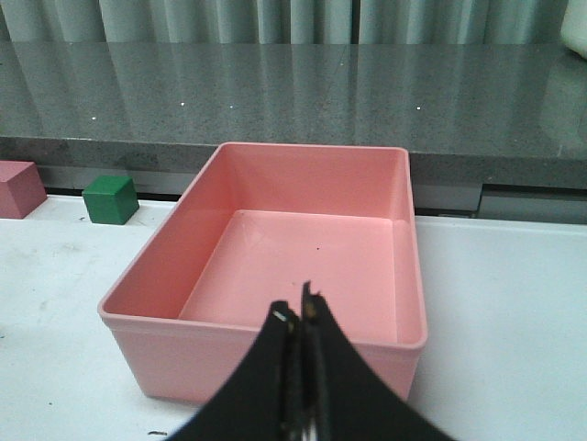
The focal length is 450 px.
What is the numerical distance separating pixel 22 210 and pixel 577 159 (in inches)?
28.54

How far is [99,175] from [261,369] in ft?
2.138

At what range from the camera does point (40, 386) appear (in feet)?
1.324

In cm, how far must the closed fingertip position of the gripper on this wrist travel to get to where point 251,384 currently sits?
4.1

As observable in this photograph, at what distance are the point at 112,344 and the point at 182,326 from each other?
16.2 centimetres

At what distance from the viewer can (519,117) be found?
2.159 ft

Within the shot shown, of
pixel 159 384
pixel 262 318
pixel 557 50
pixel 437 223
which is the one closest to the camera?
pixel 159 384

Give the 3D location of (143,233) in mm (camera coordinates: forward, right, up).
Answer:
(601, -195, -32)

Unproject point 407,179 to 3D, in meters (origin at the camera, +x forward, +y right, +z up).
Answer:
(0.488, 0.126, 0.033)

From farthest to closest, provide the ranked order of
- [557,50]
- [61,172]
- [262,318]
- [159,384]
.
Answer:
1. [557,50]
2. [61,172]
3. [262,318]
4. [159,384]

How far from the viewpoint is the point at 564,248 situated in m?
0.543

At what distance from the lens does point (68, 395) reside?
15.51 inches

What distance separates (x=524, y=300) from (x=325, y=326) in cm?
44.9

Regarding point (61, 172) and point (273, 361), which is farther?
point (61, 172)

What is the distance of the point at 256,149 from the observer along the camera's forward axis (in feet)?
1.893

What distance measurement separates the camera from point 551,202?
0.581m

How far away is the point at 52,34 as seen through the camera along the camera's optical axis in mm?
1282

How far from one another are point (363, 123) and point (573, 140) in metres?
0.269

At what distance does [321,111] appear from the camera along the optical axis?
0.709 metres

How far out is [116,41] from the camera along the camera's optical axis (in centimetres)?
121.4

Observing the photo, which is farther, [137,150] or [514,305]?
[137,150]

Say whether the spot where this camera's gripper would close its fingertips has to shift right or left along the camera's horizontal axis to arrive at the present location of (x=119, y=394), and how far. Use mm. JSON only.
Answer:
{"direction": "left", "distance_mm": 150}

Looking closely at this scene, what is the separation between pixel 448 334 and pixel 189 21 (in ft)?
3.443

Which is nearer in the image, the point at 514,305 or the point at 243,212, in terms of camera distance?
the point at 514,305

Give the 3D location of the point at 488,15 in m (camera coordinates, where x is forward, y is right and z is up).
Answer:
(1.065, 0.462, 0.454)

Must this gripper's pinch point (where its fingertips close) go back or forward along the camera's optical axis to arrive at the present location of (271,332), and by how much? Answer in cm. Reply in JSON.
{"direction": "back", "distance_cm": 2.2}

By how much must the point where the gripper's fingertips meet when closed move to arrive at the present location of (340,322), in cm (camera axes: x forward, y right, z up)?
(33.3, 4.7, -7.9)
